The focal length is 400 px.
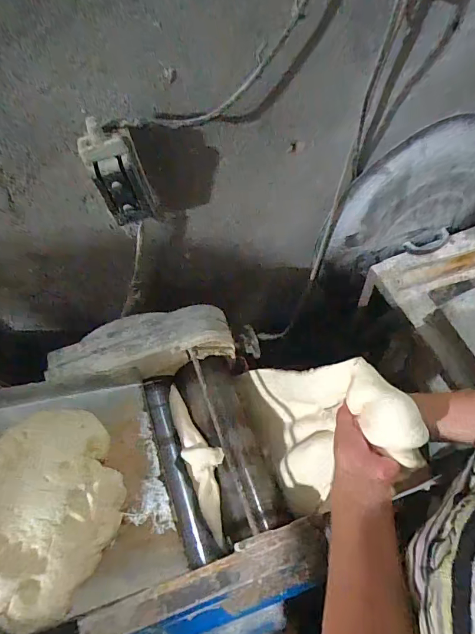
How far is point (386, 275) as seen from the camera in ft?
2.622

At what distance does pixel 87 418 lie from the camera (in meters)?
0.549

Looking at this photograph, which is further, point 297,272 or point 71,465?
point 297,272

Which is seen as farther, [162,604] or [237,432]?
[237,432]

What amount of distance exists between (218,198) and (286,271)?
27.5 centimetres

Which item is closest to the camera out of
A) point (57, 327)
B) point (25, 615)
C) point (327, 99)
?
point (25, 615)

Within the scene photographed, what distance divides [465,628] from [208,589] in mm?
329

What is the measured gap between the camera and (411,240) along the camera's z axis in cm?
82.7

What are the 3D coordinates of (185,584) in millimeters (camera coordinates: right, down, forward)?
(-60, 310, 451)

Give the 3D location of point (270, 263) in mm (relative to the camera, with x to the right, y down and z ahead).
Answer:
(67, -109, 831)

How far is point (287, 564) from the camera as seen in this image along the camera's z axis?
0.454 m

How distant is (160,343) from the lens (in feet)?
2.018

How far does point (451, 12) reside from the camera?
0.530 metres

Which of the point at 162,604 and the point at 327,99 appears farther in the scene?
the point at 327,99

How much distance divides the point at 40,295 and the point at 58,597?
1.461 feet

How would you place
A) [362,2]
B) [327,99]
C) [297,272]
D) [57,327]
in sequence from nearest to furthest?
[362,2] → [327,99] → [57,327] → [297,272]

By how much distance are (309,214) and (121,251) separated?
34.4 cm

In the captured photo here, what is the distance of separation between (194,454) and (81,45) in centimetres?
51.3

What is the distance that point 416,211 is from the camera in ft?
2.541

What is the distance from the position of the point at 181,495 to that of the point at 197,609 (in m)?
0.163

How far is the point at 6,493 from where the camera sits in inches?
18.08

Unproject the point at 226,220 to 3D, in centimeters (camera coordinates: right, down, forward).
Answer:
(-1.9, -16.4, 69.4)

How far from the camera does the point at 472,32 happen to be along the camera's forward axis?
0.590 metres
